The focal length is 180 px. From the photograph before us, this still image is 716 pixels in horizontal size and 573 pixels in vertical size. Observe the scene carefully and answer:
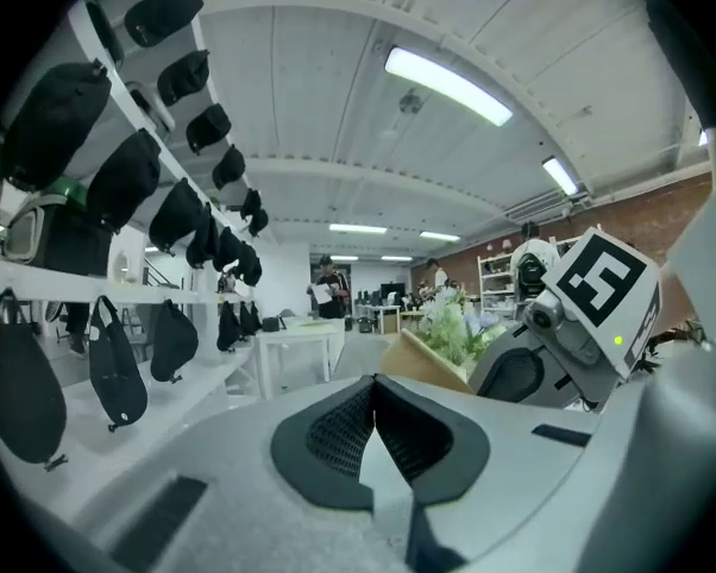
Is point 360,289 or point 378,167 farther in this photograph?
point 360,289

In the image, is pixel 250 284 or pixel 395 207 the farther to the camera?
pixel 395 207

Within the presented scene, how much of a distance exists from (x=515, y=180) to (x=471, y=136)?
1.396 meters

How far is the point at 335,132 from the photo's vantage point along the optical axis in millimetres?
1702

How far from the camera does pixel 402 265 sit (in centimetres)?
520.8

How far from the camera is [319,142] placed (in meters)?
1.837

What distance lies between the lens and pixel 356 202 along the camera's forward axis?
326.2 centimetres

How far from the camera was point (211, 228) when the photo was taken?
62.5 cm

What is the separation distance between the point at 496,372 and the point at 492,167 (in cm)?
324.0

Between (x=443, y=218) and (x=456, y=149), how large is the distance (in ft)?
6.846

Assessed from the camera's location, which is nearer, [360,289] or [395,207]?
[395,207]

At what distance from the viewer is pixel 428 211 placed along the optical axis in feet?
11.509

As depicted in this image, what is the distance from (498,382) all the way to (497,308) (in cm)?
463.6

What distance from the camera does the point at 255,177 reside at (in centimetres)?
231.7

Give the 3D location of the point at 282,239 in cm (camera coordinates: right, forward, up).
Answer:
(-207.7, 467.8, 128.8)

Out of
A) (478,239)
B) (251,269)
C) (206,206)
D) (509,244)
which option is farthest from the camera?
(478,239)

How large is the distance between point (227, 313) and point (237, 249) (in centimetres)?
35.0

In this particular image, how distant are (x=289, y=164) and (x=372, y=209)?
75.59 inches

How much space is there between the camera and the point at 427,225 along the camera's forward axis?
4240 millimetres

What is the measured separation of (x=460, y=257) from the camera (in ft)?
15.493

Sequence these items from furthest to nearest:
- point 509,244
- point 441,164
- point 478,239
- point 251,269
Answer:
point 478,239
point 509,244
point 441,164
point 251,269

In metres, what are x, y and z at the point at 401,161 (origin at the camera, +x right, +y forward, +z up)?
(0.591, 2.174, 1.762)

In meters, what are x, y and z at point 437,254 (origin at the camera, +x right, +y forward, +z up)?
(2.378, 5.086, 0.958)
